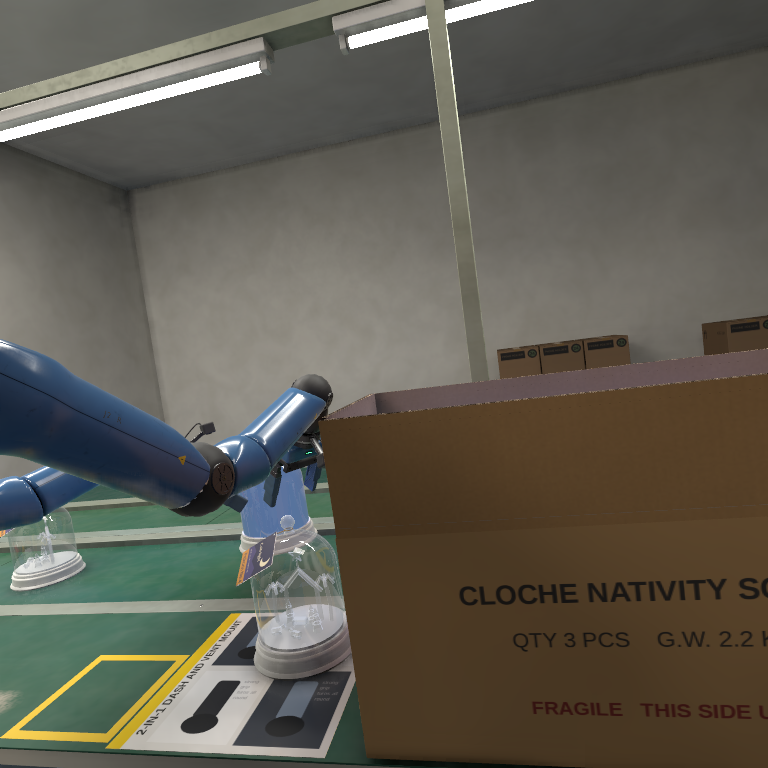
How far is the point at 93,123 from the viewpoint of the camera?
3.371 metres

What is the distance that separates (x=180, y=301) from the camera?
463.4 centimetres

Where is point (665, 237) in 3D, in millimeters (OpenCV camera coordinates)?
(2049, -1067, 3782)

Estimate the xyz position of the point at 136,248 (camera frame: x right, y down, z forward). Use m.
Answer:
(-2.226, -1.219, 4.673)

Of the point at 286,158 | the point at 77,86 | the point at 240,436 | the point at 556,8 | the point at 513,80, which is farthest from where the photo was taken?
the point at 286,158

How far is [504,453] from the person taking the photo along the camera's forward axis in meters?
0.529

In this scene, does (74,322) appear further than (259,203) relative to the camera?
No

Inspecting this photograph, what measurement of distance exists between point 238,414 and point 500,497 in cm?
432.8

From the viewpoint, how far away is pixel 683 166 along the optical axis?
3.714 m

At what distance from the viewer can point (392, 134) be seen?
4.112 meters

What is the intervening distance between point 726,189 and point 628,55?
115.9 centimetres

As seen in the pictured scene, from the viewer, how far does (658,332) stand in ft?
12.640

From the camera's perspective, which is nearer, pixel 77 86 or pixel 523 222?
pixel 77 86

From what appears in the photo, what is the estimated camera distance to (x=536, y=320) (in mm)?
4023

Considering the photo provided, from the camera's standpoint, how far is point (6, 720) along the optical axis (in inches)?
29.80

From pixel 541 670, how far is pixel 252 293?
428.8cm

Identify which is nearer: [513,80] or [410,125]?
[513,80]

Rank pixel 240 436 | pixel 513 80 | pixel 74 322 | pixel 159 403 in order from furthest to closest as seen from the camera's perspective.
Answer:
pixel 159 403
pixel 74 322
pixel 513 80
pixel 240 436

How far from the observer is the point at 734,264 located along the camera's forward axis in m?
3.707

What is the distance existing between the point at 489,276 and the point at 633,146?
1354 mm

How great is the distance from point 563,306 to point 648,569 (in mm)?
3715

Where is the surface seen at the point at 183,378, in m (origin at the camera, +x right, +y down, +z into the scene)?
(-1.815, -0.050, 4.701)

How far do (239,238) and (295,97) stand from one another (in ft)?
4.617
